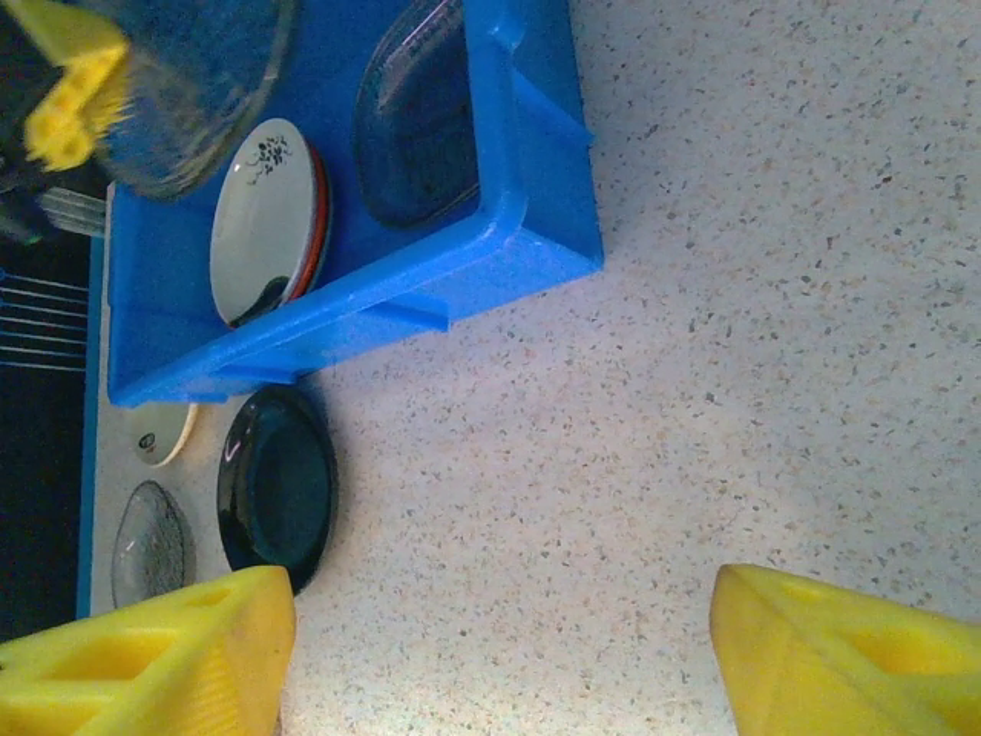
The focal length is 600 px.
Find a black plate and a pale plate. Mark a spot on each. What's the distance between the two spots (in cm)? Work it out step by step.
Black plate: pixel (278, 471), depth ≈ 43.8 cm
Pale plate: pixel (267, 200), depth ≈ 45.0 cm
Offset across the image ≈ 20.3 cm
Depth offset = 45.0 - 43.8 = 1.2 cm
Distance = √(offset across the image² + depth offset²) = √(20.3² + 1.2²) = 20.3 cm
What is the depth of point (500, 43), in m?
0.217
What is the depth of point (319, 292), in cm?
26.4
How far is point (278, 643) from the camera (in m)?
0.089
